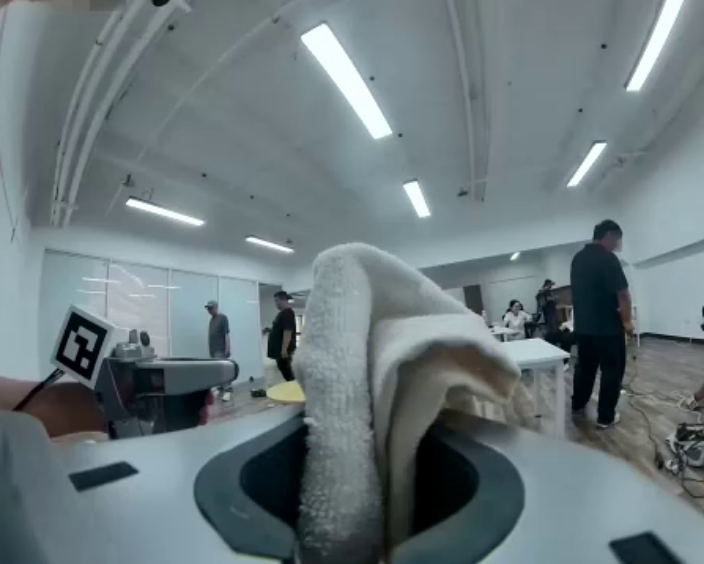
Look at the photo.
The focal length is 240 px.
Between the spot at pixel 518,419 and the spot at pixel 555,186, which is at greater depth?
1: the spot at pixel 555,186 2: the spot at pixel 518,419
1
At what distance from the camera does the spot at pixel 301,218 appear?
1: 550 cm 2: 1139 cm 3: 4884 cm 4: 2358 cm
1
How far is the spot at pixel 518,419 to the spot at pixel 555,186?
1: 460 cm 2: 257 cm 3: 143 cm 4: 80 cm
1
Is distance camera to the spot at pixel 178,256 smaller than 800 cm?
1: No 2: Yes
2
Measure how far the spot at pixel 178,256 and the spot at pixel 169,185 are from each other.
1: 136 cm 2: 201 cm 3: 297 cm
1
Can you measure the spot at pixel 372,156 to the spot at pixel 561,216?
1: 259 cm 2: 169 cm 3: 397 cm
3
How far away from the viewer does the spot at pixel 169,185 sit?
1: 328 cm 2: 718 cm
1
